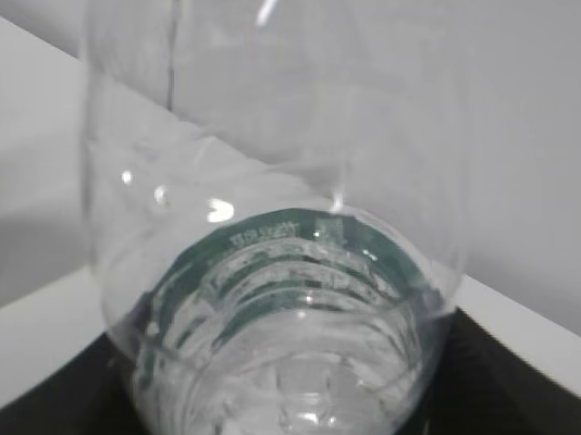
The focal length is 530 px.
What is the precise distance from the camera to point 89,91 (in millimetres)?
488

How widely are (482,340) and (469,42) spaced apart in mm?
284

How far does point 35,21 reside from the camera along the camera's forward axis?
25.71 inches

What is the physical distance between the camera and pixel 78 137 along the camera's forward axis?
0.44 metres

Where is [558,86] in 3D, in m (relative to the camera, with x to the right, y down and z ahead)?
(0.155, -0.076, 0.309)

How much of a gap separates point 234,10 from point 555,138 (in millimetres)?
255

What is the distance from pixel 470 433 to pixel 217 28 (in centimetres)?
40.6

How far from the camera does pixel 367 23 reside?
1.215 ft

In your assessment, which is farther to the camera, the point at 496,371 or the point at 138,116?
the point at 138,116

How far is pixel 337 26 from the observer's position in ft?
1.25

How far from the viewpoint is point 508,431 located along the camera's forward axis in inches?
2.79

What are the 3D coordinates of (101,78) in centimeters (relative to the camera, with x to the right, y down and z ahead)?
(-17.7, -13.0, 50.2)

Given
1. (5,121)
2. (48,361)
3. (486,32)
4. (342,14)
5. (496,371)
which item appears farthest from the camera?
(5,121)

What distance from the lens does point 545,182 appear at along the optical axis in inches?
13.29

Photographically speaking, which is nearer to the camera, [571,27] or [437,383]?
[437,383]

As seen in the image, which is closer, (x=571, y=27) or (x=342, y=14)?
(x=571, y=27)

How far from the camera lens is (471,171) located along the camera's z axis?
366 mm

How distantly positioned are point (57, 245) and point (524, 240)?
30.6 centimetres

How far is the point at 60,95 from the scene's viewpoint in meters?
0.51

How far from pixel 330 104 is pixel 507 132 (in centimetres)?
12.6

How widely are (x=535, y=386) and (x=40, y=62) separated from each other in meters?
0.59

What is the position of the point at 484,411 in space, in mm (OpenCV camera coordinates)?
(29, 29, 79)

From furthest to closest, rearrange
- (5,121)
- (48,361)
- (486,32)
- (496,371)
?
(5,121) > (486,32) > (48,361) > (496,371)
